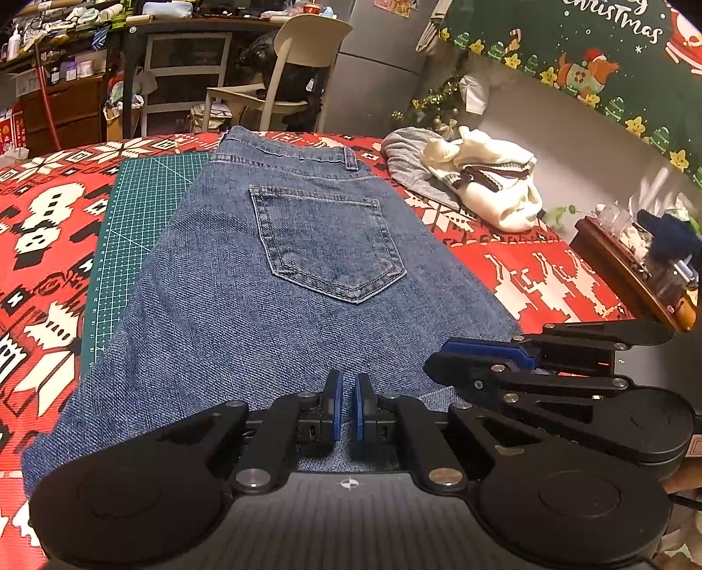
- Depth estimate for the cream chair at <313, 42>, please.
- Estimated at 77.5 cm.
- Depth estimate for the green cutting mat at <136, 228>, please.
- Estimated at 21.9 cm.
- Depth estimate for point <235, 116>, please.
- Estimated at 135.3 cm.
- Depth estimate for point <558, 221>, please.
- Estimated at 105.2 cm.
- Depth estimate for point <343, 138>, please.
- Estimated at 50.1 cm.
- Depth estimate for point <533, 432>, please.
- Estimated at 7.3 cm.
